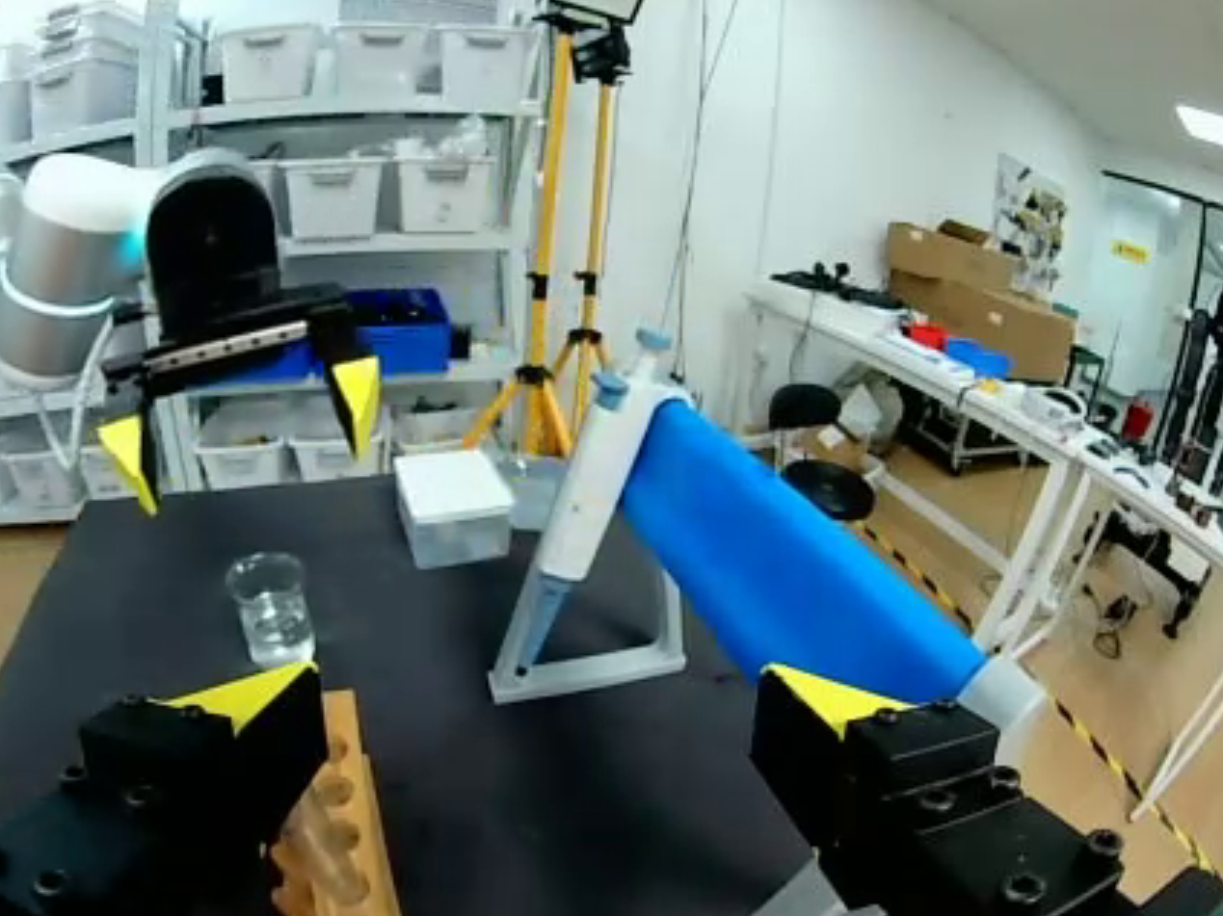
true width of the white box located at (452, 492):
11.0 centimeters.
